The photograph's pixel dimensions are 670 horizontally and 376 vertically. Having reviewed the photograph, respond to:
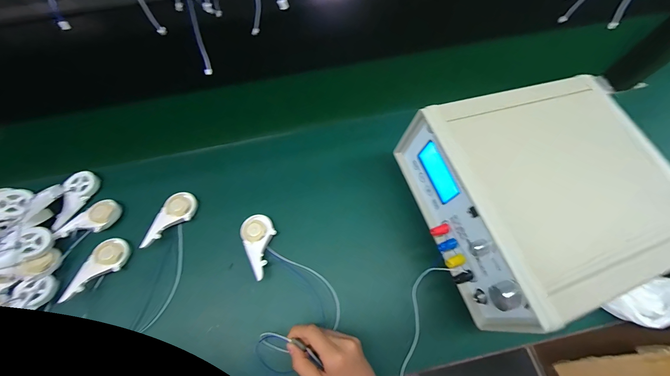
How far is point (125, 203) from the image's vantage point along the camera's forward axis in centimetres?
44.7

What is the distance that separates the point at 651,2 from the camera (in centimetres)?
44.7

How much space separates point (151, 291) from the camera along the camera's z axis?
15.95 inches

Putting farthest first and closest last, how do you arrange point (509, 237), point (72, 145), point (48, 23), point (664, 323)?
point (48, 23), point (72, 145), point (664, 323), point (509, 237)

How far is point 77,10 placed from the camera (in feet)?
2.298

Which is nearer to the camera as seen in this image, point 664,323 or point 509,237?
point 509,237

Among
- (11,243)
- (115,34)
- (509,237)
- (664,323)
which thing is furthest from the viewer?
(115,34)

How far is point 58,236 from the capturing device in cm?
41.9

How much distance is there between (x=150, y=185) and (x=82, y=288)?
16.8 centimetres

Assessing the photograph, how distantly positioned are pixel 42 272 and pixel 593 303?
65.5 centimetres

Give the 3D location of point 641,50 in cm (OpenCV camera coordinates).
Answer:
(50.5, -22.7, 47.2)

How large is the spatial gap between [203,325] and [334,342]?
7.58 inches

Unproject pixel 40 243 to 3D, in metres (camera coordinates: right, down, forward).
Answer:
(-0.413, 0.078, 0.401)

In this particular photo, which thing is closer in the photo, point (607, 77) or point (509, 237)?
point (509, 237)

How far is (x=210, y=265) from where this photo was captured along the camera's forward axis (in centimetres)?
42.8

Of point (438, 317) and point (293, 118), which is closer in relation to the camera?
point (438, 317)

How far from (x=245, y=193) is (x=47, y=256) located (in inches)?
11.10

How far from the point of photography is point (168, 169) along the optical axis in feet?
1.585

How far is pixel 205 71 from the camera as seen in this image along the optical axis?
0.955 ft

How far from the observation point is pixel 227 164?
1.613 ft

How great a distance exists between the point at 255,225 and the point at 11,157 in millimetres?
534

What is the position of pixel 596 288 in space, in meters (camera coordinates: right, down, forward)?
(0.246, 0.094, 0.269)

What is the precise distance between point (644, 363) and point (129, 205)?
0.773 meters
